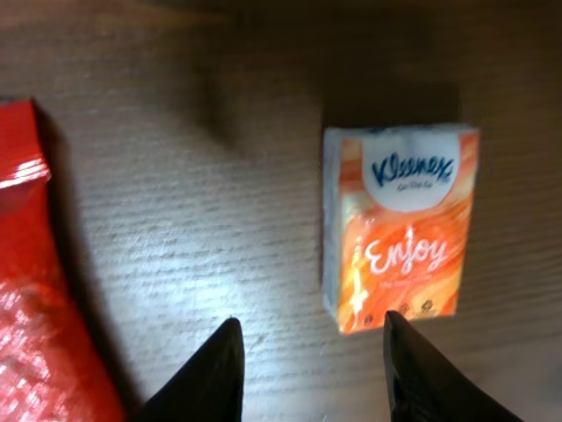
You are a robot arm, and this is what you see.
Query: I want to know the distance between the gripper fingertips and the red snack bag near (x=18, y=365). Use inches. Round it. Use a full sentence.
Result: Right now, the red snack bag near (x=18, y=365) is 4 in from the gripper tips.
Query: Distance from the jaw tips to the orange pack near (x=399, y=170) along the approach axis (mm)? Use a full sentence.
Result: Looking down the gripper's axis, the fingertips are behind the orange pack near (x=399, y=170) by 44 mm.
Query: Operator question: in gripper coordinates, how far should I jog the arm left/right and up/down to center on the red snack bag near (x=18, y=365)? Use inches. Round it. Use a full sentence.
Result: The alignment correction needed for the red snack bag near (x=18, y=365) in the gripper frame is 4 in to the left and 1 in down.
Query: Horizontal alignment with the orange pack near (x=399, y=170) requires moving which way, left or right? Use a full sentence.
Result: With respect to the fingers, the orange pack near (x=399, y=170) is located on the right.
